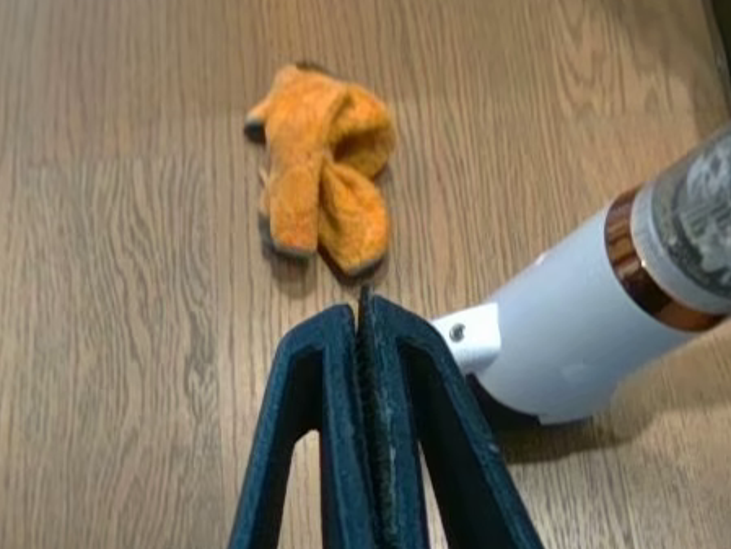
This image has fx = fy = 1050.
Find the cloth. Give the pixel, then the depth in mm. <324, 168>, 683 millimetres
